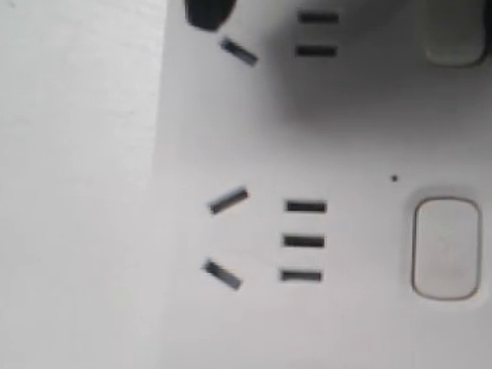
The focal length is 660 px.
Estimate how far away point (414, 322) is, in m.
0.111
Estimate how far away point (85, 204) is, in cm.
15.0
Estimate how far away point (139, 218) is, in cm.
14.8
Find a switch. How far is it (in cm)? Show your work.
Location: (446, 237)
Opposite edges: (445, 299), (448, 198)
Size in the image = √((448 − 445)² + (299 − 198)²) = 101 px
Real size ≈ 1.8 cm
Distance = focal length × real size / size in the image = 660 × 1.8 / 101 = 11.8 cm
